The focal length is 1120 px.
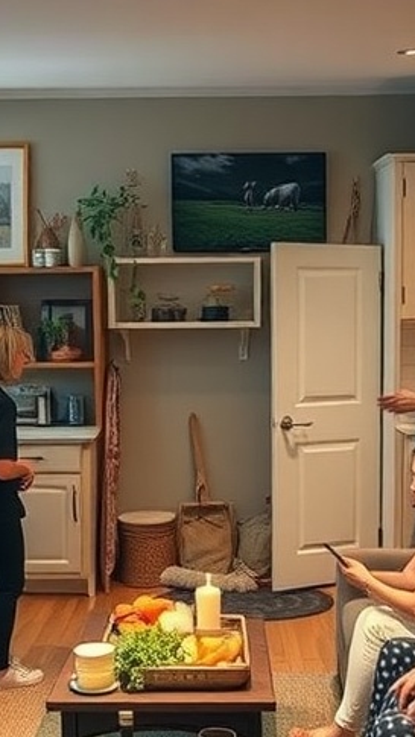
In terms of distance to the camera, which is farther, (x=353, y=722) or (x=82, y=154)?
(x=82, y=154)

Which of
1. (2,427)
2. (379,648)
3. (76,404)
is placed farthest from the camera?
(76,404)

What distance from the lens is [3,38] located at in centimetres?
464

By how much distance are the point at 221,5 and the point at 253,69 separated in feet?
4.41

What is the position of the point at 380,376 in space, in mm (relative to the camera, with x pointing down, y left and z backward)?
(40, -912, -5967)

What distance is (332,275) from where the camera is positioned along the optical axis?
5768 mm

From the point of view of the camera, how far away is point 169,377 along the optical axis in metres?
6.17

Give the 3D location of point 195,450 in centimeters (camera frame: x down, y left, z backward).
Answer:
(45, 7, -613)

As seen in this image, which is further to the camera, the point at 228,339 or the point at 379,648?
the point at 228,339

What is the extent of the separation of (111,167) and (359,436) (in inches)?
77.4

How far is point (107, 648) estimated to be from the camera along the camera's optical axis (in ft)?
10.5

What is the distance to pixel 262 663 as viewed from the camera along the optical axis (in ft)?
11.2

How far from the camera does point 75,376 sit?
20.0 ft

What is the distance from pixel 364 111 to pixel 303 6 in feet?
6.48

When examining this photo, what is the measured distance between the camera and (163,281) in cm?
610

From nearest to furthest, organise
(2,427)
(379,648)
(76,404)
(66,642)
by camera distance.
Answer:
1. (379,648)
2. (2,427)
3. (66,642)
4. (76,404)

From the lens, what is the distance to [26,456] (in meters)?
5.59

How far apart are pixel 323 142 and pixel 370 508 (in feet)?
6.50

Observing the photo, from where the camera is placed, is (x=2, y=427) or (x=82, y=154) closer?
(x=2, y=427)

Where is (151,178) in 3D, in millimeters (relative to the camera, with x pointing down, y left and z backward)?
(-1035, 308, -6096)

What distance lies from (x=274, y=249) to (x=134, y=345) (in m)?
1.03

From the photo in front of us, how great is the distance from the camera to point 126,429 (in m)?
6.19

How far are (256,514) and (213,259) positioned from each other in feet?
4.75
